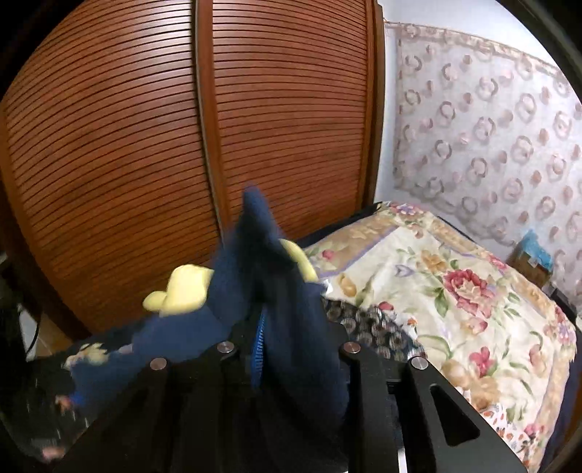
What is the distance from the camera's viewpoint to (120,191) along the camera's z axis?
1.143ft

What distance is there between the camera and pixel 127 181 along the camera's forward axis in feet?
1.148
